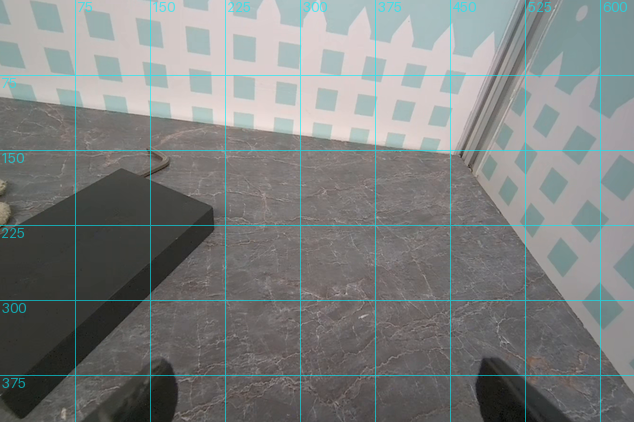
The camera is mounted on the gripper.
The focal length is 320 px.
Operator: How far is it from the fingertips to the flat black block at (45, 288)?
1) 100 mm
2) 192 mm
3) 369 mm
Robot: 2
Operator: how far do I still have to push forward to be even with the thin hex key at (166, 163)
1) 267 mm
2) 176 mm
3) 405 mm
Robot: 1
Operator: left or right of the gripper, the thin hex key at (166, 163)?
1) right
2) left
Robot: 2
